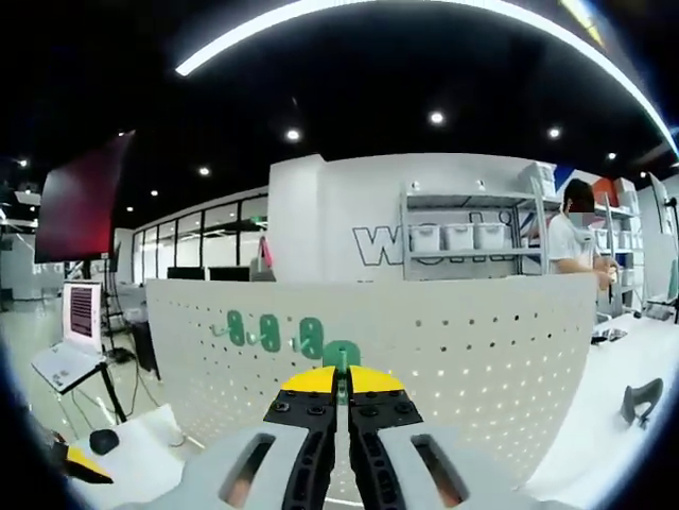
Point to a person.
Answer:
[581,239]

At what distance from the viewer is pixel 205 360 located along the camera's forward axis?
0.864 ft

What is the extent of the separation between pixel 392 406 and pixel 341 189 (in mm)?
2872

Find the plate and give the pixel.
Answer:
[456, 351]

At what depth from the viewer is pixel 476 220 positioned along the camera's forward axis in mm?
2315

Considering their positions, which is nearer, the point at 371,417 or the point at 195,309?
the point at 371,417

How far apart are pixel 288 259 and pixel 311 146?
1.68 meters

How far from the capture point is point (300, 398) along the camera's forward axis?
72 mm

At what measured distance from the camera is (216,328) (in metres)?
0.25

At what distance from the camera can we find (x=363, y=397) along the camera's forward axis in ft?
0.25

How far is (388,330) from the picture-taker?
0.655ft

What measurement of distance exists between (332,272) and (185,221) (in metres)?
3.90

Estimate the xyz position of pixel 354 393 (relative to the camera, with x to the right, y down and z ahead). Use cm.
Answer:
(0.5, 5.2, 7.9)

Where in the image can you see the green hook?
[343,353]

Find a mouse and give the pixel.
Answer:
[103, 438]

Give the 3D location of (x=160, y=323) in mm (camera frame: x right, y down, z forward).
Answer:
(-334, 110, 299)

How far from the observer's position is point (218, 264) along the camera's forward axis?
3.81m

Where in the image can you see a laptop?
[66, 362]

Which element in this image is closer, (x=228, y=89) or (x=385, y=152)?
(x=228, y=89)

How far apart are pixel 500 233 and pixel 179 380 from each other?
2.34 m

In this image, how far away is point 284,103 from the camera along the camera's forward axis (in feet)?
6.99

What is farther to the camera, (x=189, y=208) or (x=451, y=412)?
(x=189, y=208)
